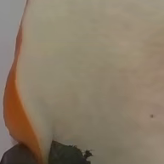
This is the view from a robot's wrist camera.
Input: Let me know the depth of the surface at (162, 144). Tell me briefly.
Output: The surface at (162, 144) appears at a camera distance of 0.100 m.
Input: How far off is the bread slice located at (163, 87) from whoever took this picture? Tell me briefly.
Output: The camera sees the bread slice located at (163, 87) at a depth of 0.110 m.
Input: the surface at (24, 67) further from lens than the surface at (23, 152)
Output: Yes
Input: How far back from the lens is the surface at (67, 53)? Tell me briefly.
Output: The surface at (67, 53) appears at a camera distance of 0.115 m.
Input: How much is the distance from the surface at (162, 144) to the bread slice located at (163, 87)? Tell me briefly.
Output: Between the surface at (162, 144) and the bread slice located at (163, 87), the distance is 0.019 m.
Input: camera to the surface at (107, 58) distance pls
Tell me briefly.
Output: Looking through the camera, the surface at (107, 58) is about 0.116 m away.
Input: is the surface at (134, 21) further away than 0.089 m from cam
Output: Yes
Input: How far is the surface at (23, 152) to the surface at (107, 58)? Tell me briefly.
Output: The surface at (107, 58) lies at a distance from the surface at (23, 152) of about 0.048 m.
